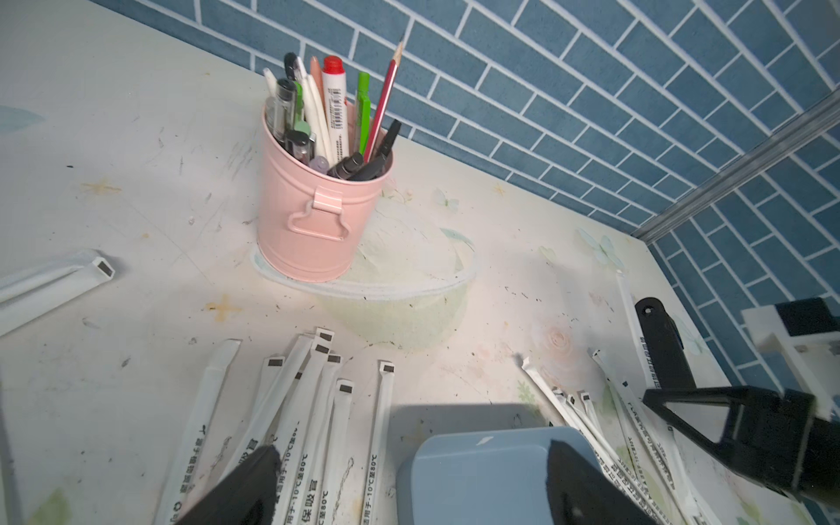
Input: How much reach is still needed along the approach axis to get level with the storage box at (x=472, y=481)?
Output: 86mm
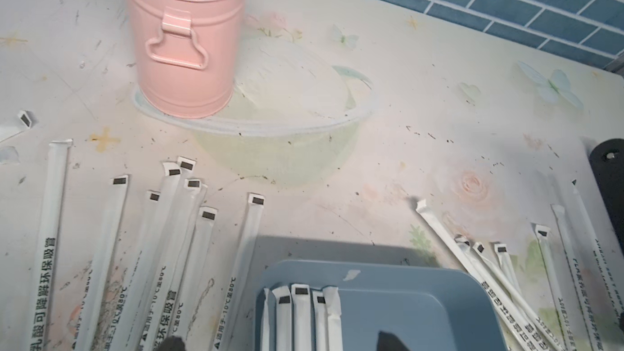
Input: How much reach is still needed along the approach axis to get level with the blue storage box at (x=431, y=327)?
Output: 106mm
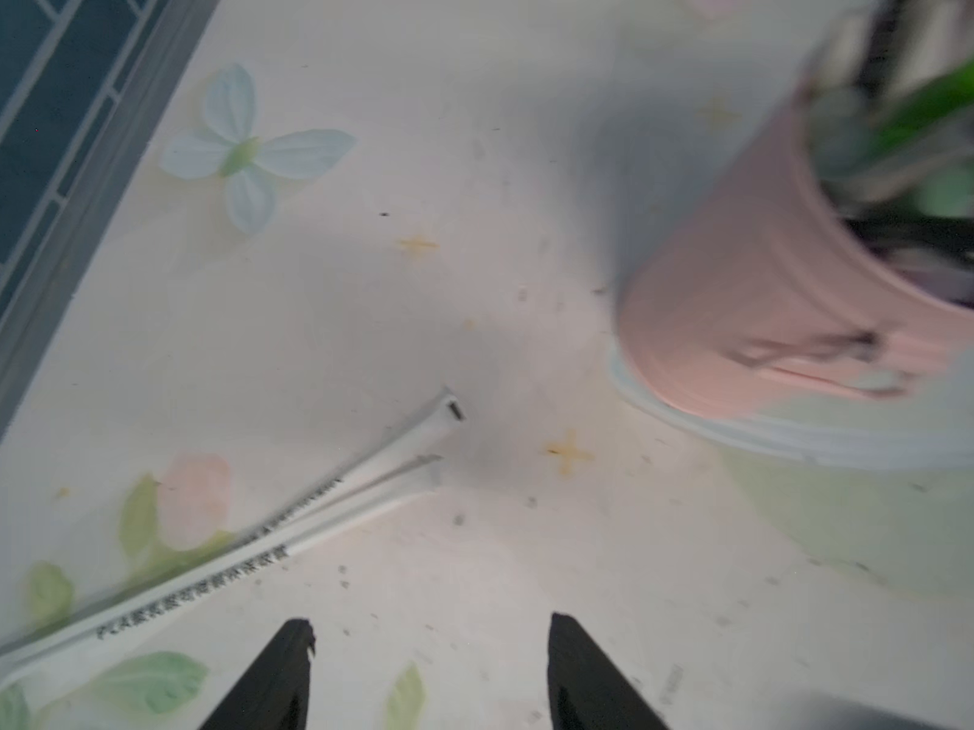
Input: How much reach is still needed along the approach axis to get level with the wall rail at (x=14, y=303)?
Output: 180mm
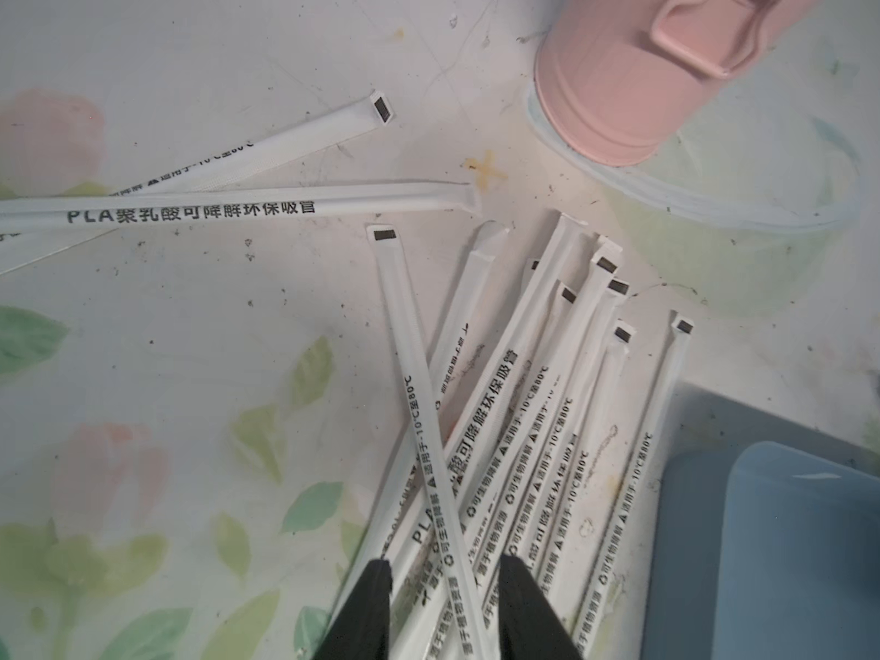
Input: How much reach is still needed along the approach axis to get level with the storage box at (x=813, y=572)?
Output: 77mm
